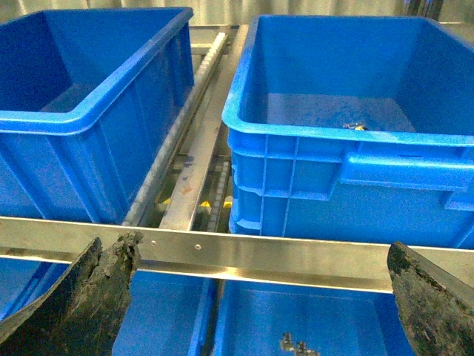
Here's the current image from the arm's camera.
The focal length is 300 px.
The blue box at [313, 178] lies to the gripper's right.
The photo places the blue box at [313, 178] at a depth of 282 mm.
